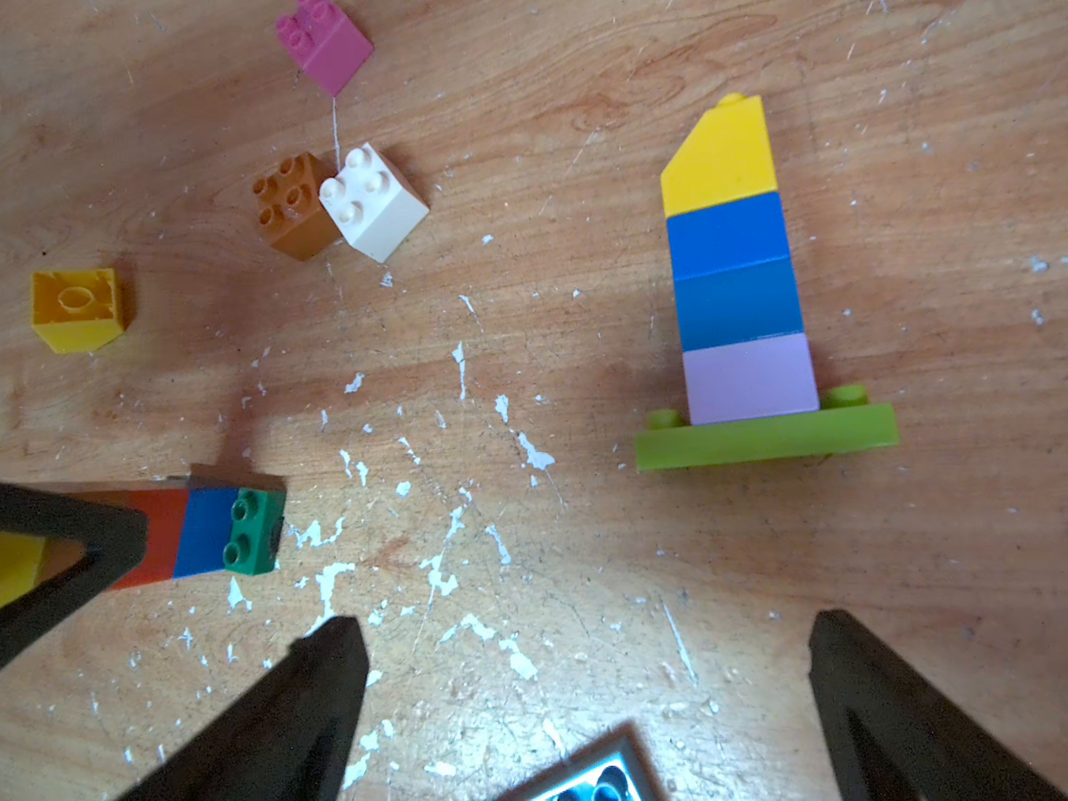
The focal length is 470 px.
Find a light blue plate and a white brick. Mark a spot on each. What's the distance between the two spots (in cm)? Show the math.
Light blue plate: at (598, 771), depth ≈ 14.0 cm
White brick: at (374, 200), depth ≈ 19.5 cm
Difference across the image ≈ 19.8 cm
Depth difference = 19.5 - 14.0 = 5.5 cm
Straight-line distance = √(difference across the image² + depth difference²) = √(19.8² + 5.5²) = 20.5 cm
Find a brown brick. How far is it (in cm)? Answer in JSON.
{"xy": [291, 207], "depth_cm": 20.4}
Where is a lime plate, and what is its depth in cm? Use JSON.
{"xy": [765, 441], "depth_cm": 12.1}
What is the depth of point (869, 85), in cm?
16.1
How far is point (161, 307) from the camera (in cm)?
25.5
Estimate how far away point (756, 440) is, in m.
0.122
